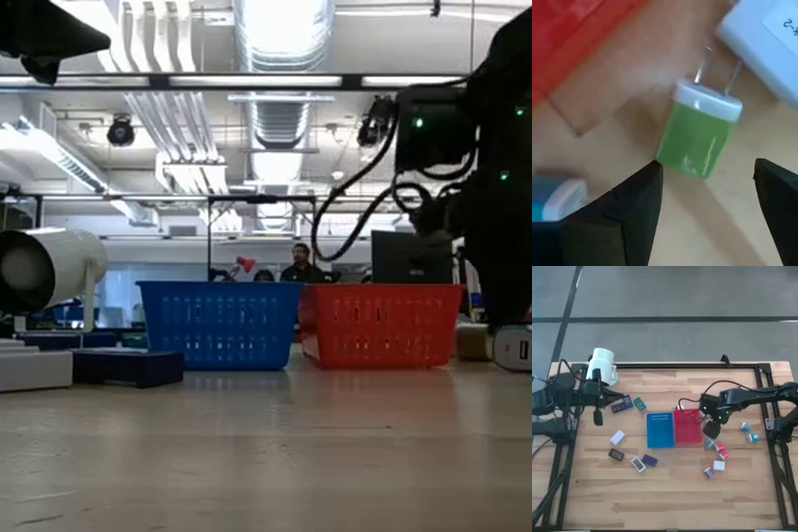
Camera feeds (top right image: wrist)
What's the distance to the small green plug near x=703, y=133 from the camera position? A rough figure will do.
11 cm

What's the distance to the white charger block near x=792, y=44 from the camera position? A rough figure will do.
9 cm

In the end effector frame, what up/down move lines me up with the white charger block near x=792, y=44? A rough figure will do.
up: 5 cm

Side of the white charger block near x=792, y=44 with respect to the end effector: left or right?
right

